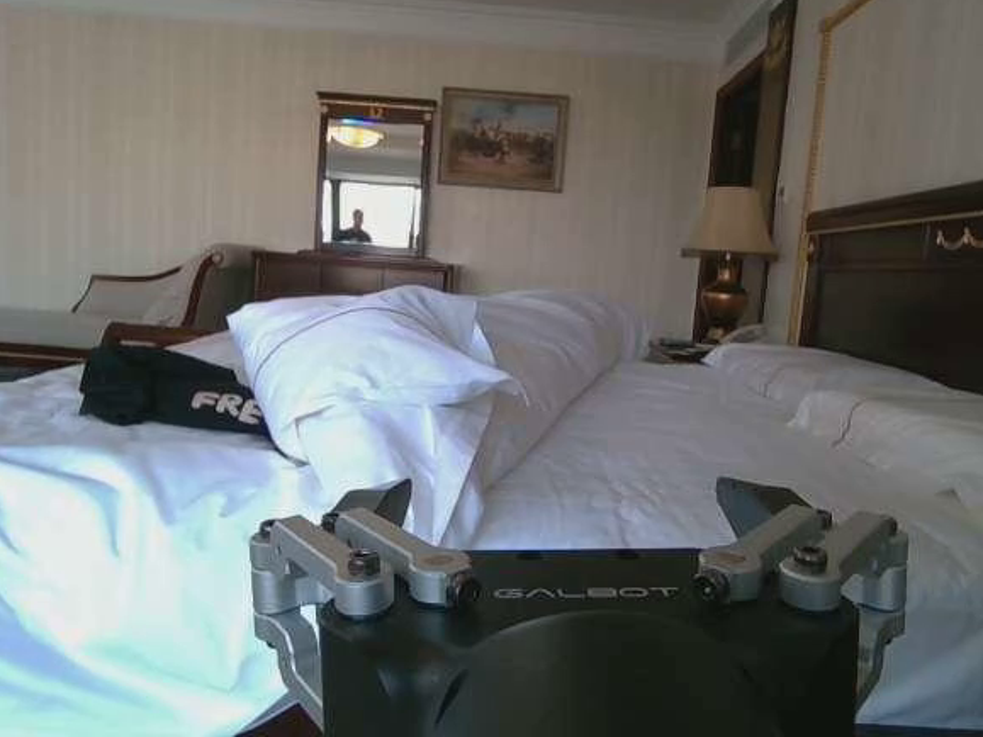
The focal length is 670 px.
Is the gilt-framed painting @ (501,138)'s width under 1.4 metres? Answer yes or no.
yes
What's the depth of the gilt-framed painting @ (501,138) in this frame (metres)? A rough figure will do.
4.2
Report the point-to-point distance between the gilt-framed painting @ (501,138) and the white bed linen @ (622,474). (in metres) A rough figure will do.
3.5
